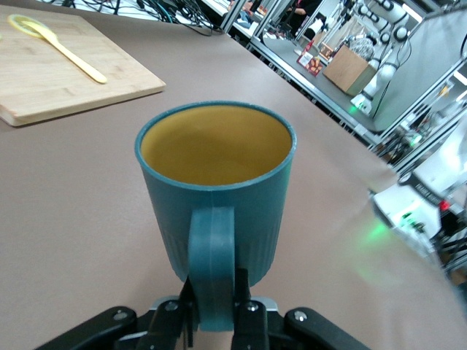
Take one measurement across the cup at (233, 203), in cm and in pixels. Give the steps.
Actual span ≈ 10.6 cm
Endpoints: (202, 102), (258, 281)
Apparent span = sqrt((258 - 202)^2 + (281 - 102)^2) = 188 px
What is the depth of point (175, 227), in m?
0.129
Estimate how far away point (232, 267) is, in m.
0.106
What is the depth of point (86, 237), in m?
0.281
